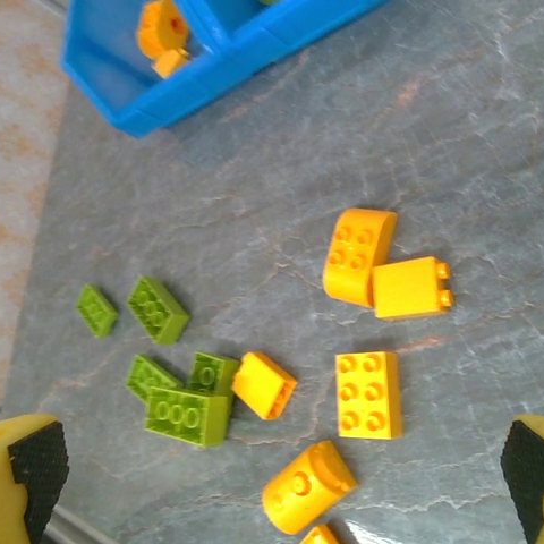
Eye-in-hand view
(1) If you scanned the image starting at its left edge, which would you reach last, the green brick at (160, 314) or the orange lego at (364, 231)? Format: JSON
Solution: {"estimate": "the orange lego"}
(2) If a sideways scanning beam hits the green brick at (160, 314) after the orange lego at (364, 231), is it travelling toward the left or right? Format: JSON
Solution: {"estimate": "left"}
